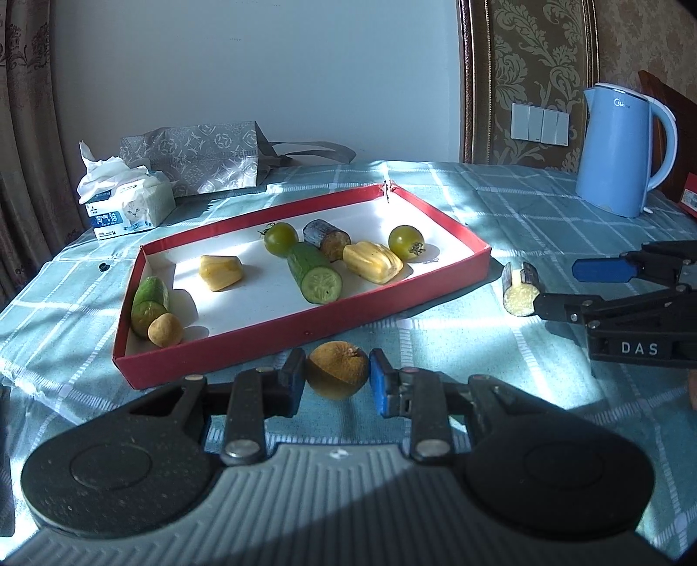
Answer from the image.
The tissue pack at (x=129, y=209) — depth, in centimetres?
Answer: 41
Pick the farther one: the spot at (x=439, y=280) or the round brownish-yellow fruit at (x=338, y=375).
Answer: spot at (x=439, y=280)
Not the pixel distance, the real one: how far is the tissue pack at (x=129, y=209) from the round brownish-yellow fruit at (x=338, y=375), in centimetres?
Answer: 45
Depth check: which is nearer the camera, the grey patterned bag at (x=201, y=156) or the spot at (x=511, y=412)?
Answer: spot at (x=511, y=412)
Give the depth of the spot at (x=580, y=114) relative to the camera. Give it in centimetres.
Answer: 58
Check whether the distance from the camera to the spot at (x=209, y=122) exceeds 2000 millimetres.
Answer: no
